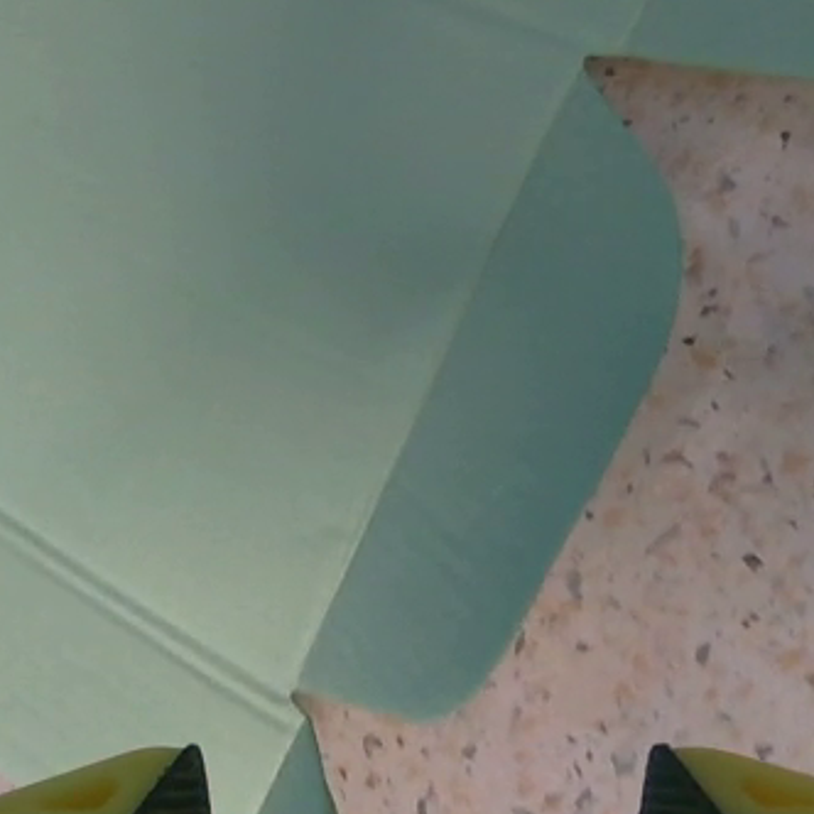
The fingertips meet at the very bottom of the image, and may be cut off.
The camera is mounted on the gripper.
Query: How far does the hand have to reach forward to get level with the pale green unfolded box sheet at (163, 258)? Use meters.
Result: approx. 0.083 meters
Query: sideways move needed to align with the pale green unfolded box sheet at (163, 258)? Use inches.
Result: left: 1.6 inches
